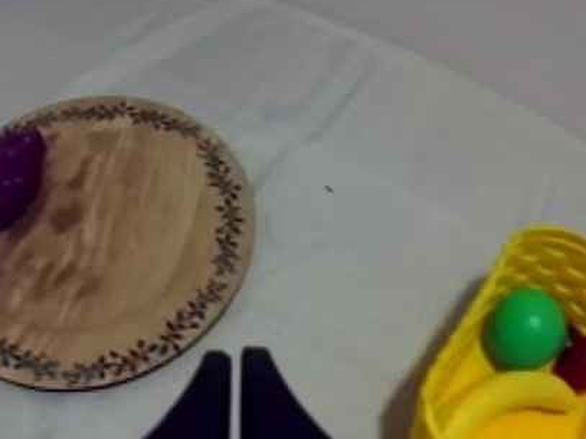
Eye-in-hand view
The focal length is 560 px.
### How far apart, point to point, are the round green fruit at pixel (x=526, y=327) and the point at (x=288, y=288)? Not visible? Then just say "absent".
7.7 inches

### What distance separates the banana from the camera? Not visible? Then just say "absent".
15.4 inches

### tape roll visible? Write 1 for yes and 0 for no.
0

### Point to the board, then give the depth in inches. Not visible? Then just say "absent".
(x=120, y=232), 18.4 inches

